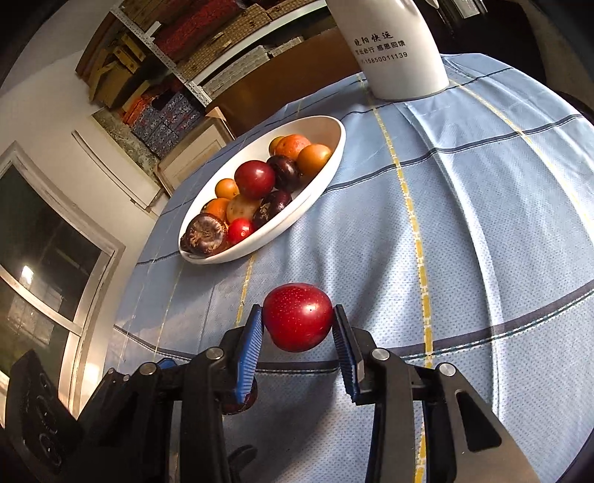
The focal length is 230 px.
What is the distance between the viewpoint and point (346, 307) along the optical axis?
0.490 ft

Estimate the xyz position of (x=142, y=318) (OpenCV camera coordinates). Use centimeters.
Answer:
(-27.4, 11.4, 32.0)

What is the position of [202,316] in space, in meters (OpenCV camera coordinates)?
(-0.105, 0.069, 0.227)

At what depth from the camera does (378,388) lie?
0.209 feet

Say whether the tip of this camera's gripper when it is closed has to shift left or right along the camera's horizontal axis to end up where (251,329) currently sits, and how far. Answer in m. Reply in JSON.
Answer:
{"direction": "left", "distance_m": 0.022}

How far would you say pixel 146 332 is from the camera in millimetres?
288

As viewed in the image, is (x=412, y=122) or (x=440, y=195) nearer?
(x=440, y=195)

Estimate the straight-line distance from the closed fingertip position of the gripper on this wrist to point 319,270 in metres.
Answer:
0.057

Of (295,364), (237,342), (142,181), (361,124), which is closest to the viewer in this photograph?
(237,342)

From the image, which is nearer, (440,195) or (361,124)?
(440,195)

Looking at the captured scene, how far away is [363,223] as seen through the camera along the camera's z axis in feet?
0.593

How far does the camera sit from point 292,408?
0.126 metres

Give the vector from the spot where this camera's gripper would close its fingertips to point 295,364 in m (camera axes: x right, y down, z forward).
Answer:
(-0.004, 0.040, 0.015)

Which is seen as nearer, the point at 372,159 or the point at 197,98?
the point at 372,159

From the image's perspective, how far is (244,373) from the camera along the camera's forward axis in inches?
2.90

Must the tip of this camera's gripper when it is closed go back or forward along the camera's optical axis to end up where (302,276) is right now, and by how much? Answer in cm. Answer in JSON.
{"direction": "forward", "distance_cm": 5.6}

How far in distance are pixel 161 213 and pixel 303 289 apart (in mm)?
640

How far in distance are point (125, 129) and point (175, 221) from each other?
1387mm

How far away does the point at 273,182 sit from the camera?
0.217 m

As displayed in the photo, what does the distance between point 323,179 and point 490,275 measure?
15.0cm

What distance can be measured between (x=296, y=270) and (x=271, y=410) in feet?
0.372

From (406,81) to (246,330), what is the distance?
0.360 metres

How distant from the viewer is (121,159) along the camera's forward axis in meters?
1.082

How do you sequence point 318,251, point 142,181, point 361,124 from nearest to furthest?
1. point 318,251
2. point 361,124
3. point 142,181

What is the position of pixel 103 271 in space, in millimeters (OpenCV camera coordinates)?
(-1186, 110, 1005)

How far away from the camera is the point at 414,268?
137 mm

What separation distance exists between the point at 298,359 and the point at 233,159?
345 millimetres
